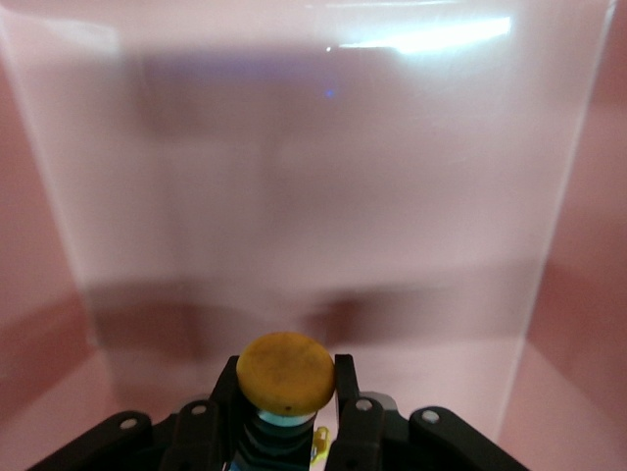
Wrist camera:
The image puts pixel (312, 148) at a depth of 15.1 centimetres.
The straight-line distance between pixel (387, 301) and pixel (462, 364) is 5.5 centimetres.
The image puts pixel (349, 434) at a depth of 9.9 centimetres.
Depth-wise, of pixel (387, 301) and pixel (60, 34), the nearer is pixel (60, 34).
The scene depth at pixel (265, 168) is 15.6 centimetres.
The scene depth at pixel (28, 135) is 15.6 centimetres.
The camera sees pixel (462, 364) at a depth of 19.2 centimetres.
The distance of pixel (312, 148) from pixel (60, 34) is about 10.1 centimetres.
